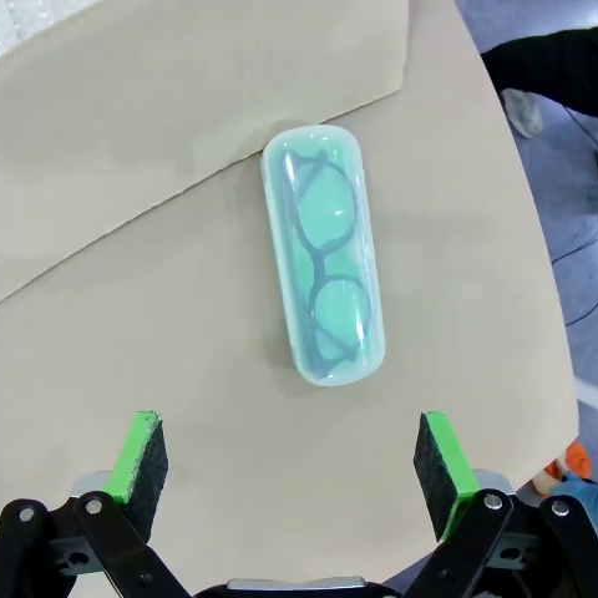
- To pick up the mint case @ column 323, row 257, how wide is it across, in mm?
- 62mm
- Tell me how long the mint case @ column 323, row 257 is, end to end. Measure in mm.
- 161mm
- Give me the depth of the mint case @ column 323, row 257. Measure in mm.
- 268mm
